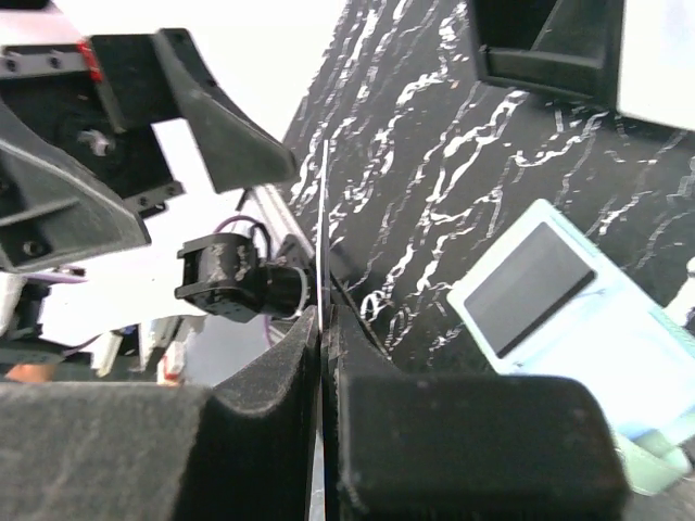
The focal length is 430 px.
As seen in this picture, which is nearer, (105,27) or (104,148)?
(104,148)

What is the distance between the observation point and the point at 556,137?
0.301 meters

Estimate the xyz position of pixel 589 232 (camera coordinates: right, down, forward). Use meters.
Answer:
(0.153, -0.020, 0.269)

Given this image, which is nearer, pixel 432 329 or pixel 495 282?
pixel 495 282

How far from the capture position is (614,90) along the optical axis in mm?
234

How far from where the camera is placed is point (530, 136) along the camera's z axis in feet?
1.044

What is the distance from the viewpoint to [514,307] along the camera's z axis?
291mm

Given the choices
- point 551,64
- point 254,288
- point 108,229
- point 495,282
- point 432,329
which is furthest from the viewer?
point 254,288

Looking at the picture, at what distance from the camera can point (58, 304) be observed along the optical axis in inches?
18.47

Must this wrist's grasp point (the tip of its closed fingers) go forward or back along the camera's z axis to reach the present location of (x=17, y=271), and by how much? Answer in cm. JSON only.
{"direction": "forward", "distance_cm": 3.9}

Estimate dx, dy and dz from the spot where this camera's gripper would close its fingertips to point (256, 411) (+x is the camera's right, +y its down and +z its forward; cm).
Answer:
(-0.3, 0.0, -10.0)

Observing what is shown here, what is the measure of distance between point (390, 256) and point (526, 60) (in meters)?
0.202

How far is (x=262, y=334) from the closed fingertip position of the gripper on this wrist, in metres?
0.481

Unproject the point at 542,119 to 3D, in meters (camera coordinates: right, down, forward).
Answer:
(0.143, -0.107, 0.313)

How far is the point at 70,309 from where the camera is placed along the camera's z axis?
465 mm

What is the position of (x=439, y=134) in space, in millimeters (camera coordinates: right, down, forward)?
(85, -122, 398)

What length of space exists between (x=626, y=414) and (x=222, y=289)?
340 millimetres

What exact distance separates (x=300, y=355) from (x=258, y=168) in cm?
17.3

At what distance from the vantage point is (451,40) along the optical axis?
410 millimetres

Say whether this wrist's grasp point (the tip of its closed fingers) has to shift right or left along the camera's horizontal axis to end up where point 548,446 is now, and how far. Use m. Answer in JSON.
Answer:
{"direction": "right", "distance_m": 0.023}

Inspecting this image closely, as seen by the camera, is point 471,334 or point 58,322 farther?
point 58,322

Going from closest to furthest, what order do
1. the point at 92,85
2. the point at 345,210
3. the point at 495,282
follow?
the point at 92,85 → the point at 495,282 → the point at 345,210

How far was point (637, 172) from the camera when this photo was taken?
0.829 feet

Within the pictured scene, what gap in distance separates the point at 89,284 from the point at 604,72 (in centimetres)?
50.2

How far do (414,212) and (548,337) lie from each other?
178 mm

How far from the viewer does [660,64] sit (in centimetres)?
20.7

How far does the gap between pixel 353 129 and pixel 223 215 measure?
347mm
